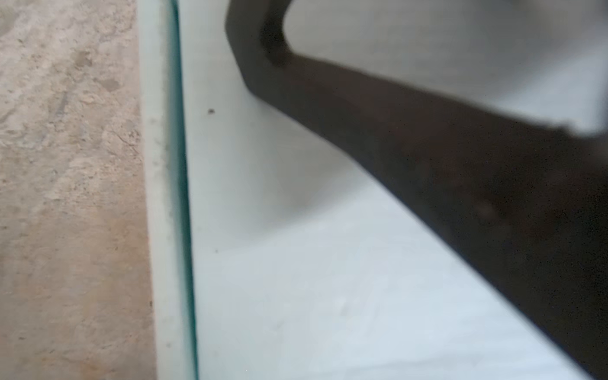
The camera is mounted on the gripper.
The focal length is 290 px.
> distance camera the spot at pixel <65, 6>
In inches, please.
4.1
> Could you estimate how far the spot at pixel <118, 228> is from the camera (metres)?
0.091
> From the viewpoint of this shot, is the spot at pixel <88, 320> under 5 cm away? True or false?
False.
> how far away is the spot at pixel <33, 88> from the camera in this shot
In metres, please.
0.094
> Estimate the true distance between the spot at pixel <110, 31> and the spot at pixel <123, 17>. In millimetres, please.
8
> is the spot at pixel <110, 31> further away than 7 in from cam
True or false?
False.
